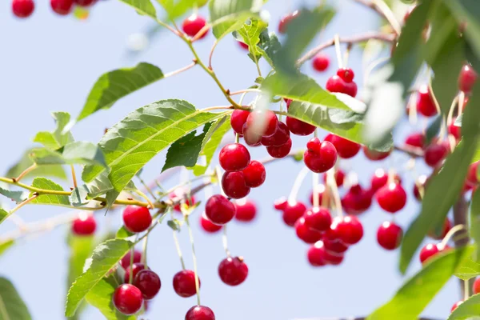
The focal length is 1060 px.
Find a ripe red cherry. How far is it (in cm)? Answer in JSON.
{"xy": [343, 146], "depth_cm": 60.0}
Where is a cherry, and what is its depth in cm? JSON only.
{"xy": [319, 155], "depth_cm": 56.4}
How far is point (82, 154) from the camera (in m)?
0.47
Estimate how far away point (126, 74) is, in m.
0.49
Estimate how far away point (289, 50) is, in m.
0.38
